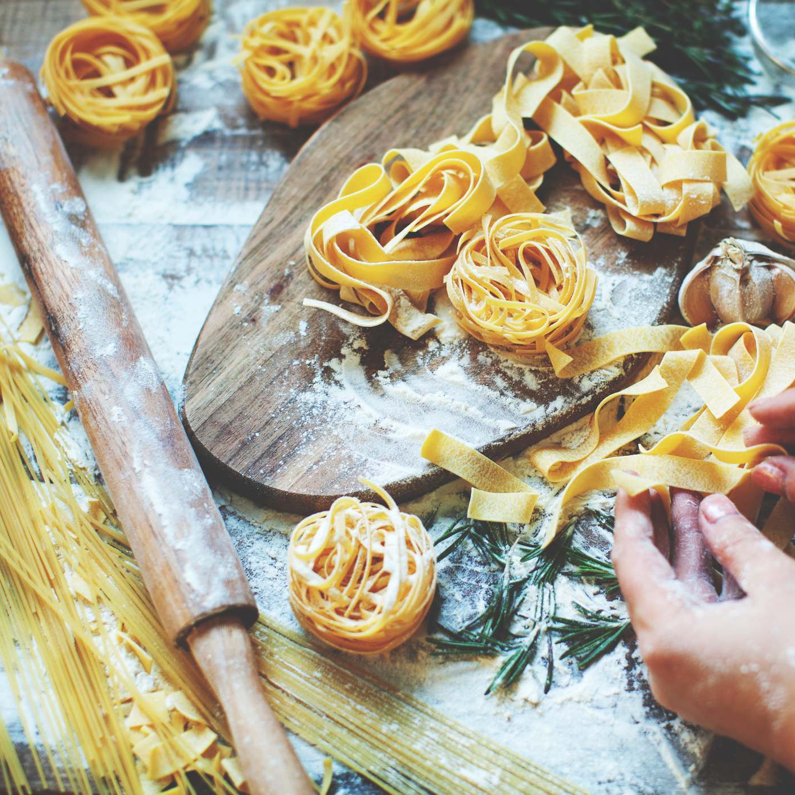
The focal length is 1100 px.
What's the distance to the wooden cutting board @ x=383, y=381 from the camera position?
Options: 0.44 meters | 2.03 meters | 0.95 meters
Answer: 0.44 meters
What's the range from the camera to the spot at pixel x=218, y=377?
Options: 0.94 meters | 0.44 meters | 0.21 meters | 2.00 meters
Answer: 0.44 meters
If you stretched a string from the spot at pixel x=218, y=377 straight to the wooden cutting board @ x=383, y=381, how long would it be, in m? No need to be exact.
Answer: 0.07 meters
